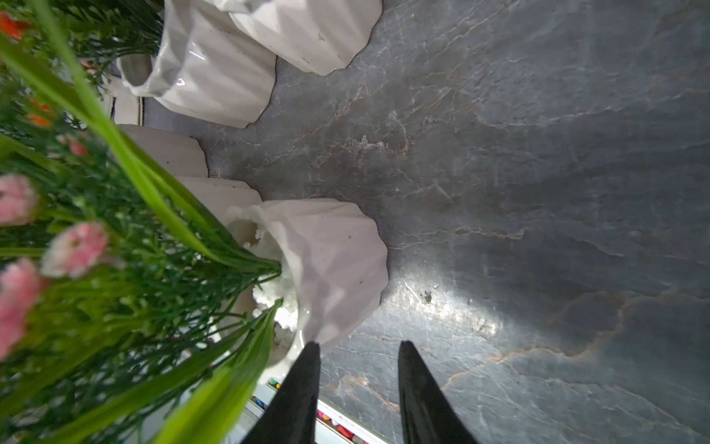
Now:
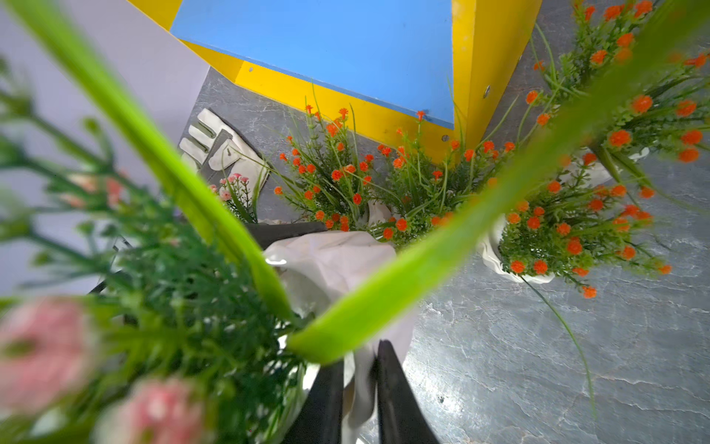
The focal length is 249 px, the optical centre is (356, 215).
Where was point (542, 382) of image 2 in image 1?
[635, 161]
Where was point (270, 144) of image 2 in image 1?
hidden
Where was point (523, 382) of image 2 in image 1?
[586, 185]
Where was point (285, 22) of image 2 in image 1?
out of view
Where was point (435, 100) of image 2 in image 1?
out of view
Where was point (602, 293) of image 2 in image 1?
out of view
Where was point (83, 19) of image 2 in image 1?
out of view
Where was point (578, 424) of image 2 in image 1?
out of view
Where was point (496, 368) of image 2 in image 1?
[515, 186]
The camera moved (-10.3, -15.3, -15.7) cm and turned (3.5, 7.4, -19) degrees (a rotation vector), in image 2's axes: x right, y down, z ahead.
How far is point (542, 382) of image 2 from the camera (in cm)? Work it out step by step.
In image 1: (635, 161)
Lens distortion: small, but non-square pixels can throw off triangulation
Depth ≈ 28.4 cm
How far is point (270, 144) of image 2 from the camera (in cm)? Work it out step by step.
In image 1: hidden, so can't triangulate
Depth ≈ 47.6 cm
